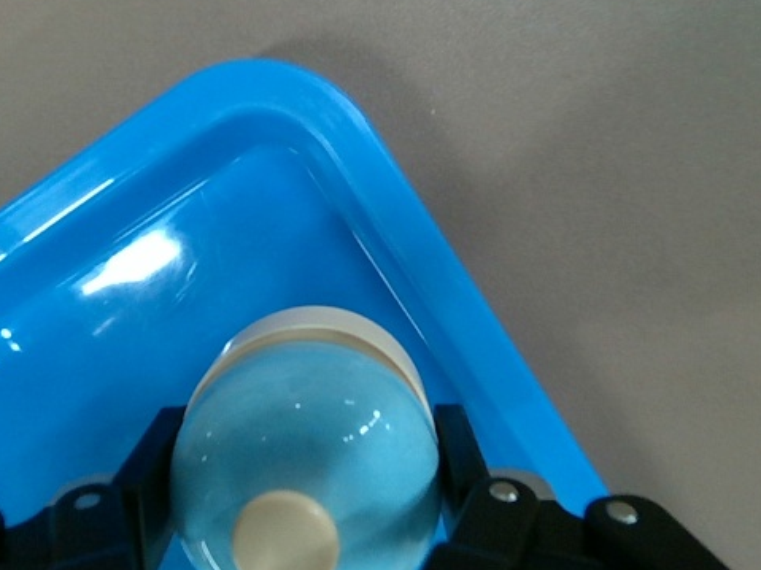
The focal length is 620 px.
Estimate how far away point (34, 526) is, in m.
0.112
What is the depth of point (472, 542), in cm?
9.6
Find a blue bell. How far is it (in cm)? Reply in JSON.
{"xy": [305, 458], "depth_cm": 11.7}
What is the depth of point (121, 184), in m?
0.169
